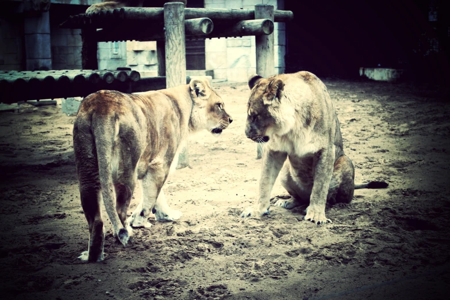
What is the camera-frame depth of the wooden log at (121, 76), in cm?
655.1
